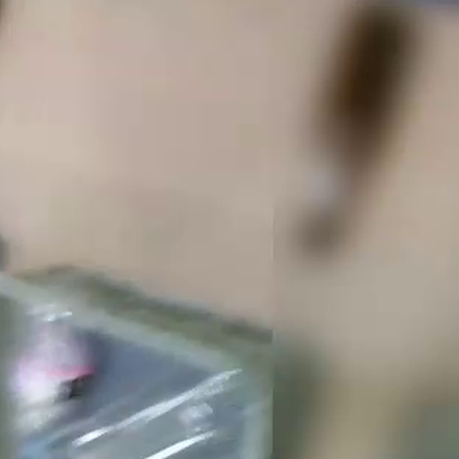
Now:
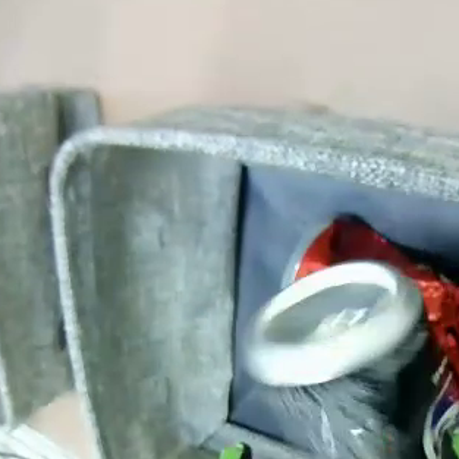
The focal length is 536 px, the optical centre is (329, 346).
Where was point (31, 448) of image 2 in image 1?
out of view
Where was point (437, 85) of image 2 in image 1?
out of view
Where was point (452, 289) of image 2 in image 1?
out of view
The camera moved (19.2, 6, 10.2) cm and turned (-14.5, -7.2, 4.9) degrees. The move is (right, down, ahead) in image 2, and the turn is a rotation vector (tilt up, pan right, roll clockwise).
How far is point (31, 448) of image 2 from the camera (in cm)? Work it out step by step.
In image 1: out of view, so can't triangulate
Depth by eye ~ 68.4 cm
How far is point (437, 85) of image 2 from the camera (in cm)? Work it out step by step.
In image 1: out of view, so can't triangulate
Depth by eye ~ 23.4 cm
